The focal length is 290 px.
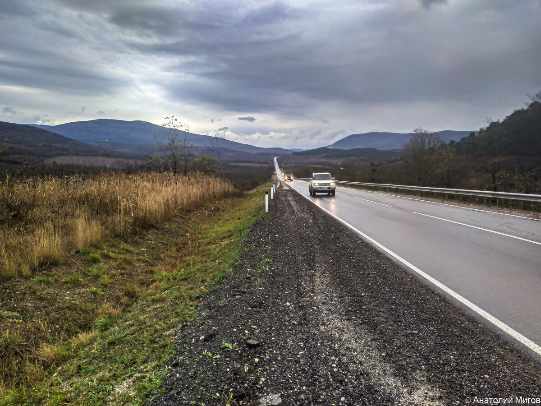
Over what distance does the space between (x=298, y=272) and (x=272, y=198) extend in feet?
60.2

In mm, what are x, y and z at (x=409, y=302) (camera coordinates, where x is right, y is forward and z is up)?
(2079, 4363, -1486)

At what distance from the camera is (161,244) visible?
10148 millimetres

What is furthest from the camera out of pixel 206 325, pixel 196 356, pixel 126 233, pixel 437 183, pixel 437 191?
pixel 437 183

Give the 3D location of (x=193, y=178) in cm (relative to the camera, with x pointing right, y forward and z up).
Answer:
(-545, 2069, 174)

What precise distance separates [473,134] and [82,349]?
7363 cm

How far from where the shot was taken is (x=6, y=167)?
1611 centimetres

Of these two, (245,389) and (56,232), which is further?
(56,232)

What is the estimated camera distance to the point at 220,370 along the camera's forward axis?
2951mm

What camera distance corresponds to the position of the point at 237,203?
78.0 ft

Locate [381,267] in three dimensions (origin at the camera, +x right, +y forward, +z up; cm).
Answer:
(226, 594, -132)

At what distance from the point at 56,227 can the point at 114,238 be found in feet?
5.17

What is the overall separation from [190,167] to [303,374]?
3673 centimetres

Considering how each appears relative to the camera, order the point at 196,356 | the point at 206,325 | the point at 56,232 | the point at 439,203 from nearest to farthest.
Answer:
the point at 196,356
the point at 206,325
the point at 56,232
the point at 439,203

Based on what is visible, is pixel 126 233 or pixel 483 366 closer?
pixel 483 366

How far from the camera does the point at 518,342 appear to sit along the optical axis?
3268 millimetres

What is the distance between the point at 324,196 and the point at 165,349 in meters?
21.4

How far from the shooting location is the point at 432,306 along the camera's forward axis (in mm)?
4199

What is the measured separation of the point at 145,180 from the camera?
15.0m

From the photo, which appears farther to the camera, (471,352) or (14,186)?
(14,186)

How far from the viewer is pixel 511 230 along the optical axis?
29.4 ft

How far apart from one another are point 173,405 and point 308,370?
129cm

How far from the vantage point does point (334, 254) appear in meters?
7.11
